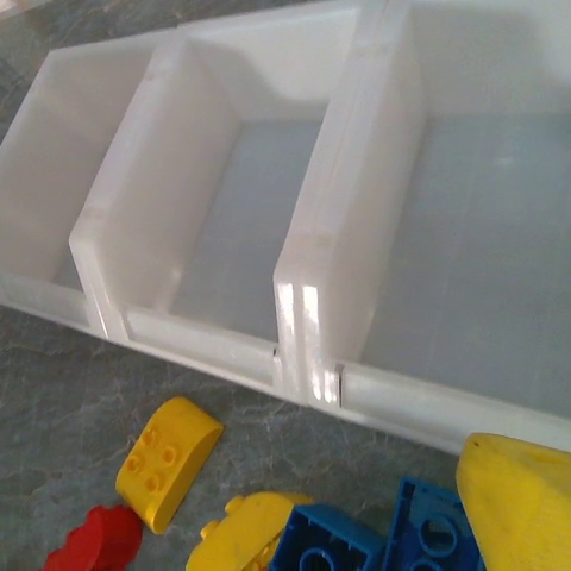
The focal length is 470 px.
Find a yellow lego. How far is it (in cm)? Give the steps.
Location: (180, 434)
Opposite edges: (136, 510), (196, 407)
Size in pixels = sqrt((196 - 136)^2 + (510 - 407)^2) = 119 px
Physical size ≈ 6.0 cm
Distance from the camera = focal length * physical size / size in pixels = 470 * 6.0 / 119 = 23.7 cm
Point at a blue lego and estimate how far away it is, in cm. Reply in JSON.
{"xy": [322, 540], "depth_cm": 17.5}
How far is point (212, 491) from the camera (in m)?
0.238
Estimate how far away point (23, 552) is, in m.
0.278
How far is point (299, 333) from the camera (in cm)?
18.2
